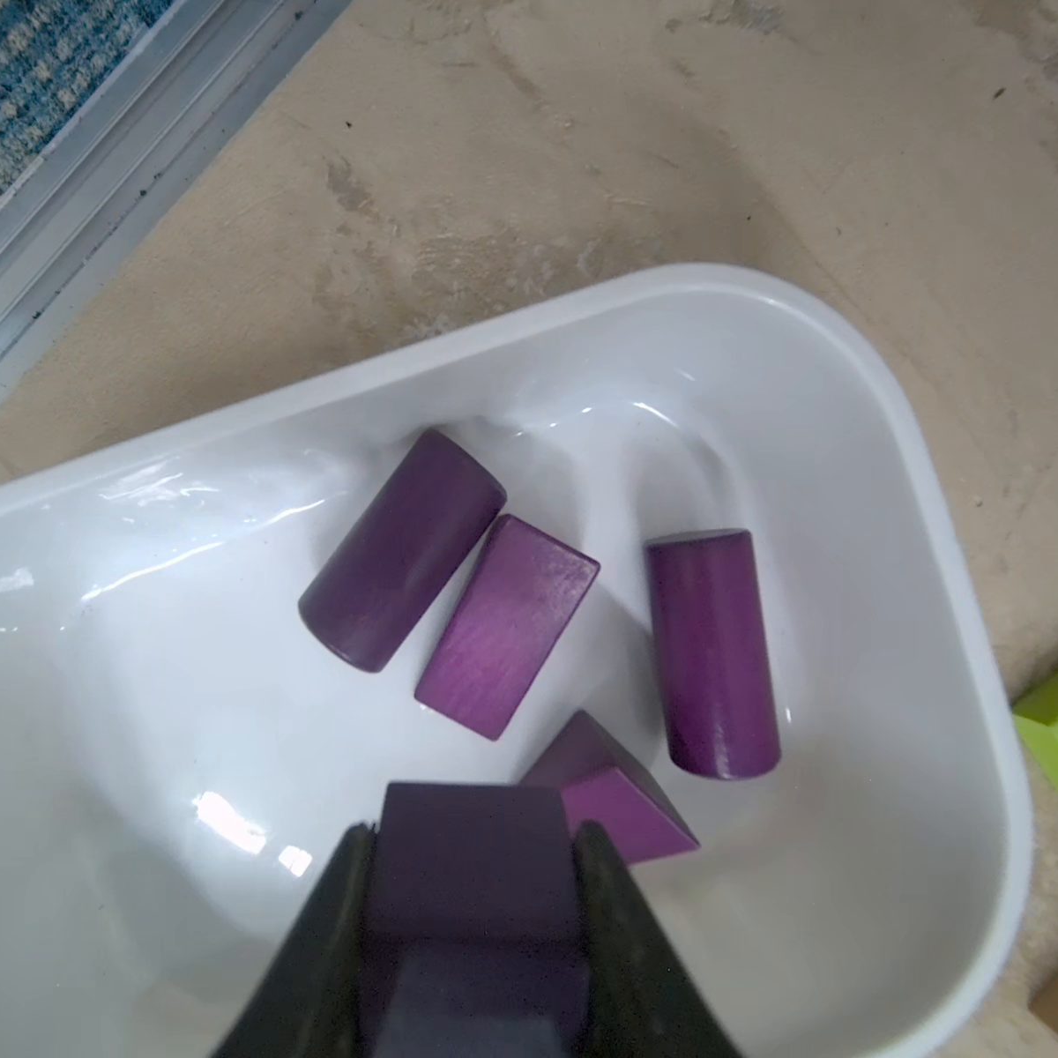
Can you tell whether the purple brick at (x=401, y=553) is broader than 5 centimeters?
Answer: No
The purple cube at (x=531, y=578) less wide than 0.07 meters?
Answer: Yes
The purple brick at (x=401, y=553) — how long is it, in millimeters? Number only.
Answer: 59
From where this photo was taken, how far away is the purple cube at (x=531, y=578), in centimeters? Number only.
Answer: 16.1
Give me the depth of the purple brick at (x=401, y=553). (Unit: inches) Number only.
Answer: 6.0
